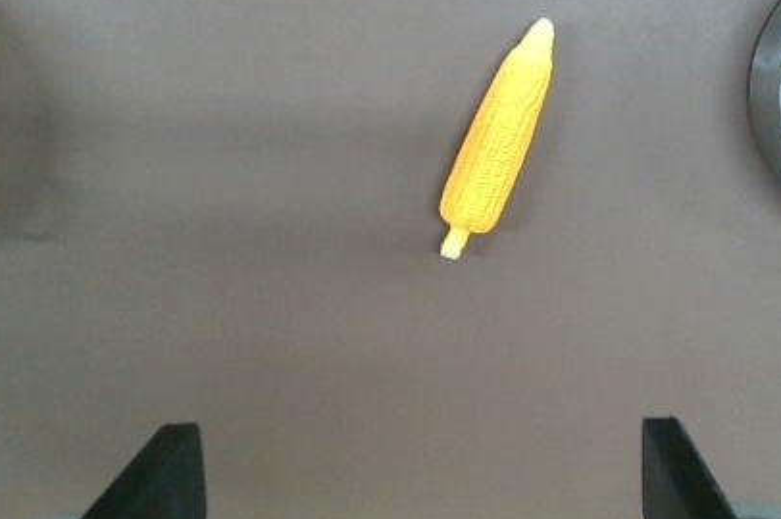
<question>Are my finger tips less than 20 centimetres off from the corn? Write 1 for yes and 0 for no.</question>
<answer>0</answer>
